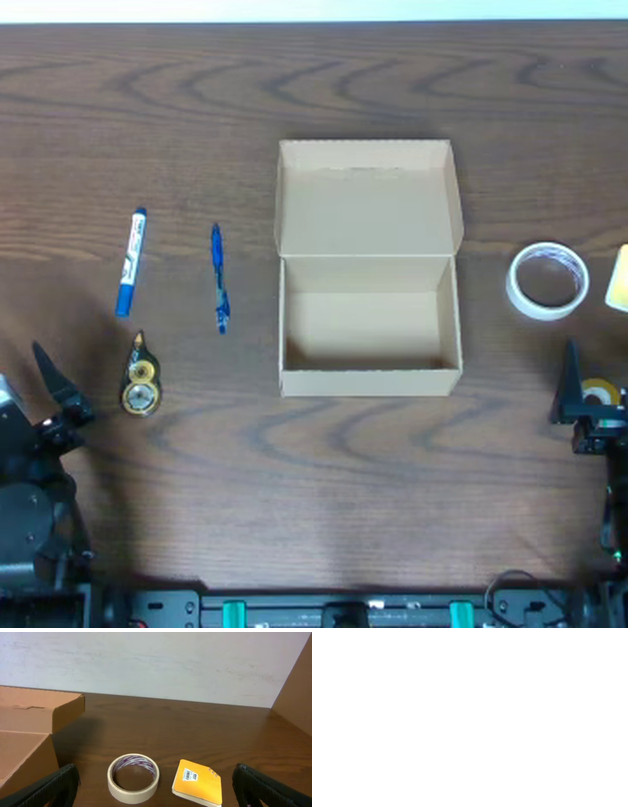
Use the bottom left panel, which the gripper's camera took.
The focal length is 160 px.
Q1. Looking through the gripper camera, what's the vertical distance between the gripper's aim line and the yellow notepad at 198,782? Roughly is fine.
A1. That's 148 mm down, gripper frame.

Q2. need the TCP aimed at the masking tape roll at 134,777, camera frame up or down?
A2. Move the hand down.

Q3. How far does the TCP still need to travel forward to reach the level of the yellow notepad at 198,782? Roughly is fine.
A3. Approx. 135 mm.

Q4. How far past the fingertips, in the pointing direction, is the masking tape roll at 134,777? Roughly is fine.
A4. 150 mm along the approach axis.

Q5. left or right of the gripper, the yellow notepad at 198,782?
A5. My answer: right.

